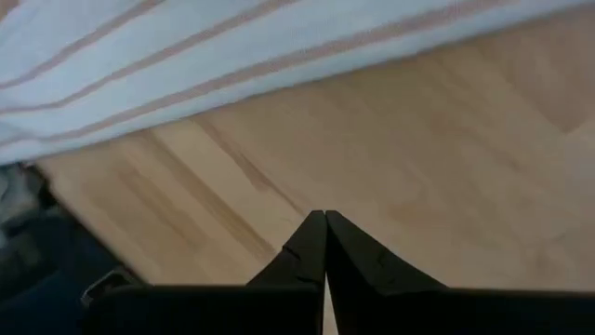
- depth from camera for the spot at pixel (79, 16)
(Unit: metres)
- It's about 0.228 m away.
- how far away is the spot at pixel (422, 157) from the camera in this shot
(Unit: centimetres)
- Close to 17.1 cm.
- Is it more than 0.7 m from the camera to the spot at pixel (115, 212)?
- no
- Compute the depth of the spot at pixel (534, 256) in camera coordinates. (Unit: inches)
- Around 6.6 in.
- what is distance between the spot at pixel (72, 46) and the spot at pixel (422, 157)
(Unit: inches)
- They're about 11.0 in apart.
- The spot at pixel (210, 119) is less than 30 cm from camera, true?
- yes
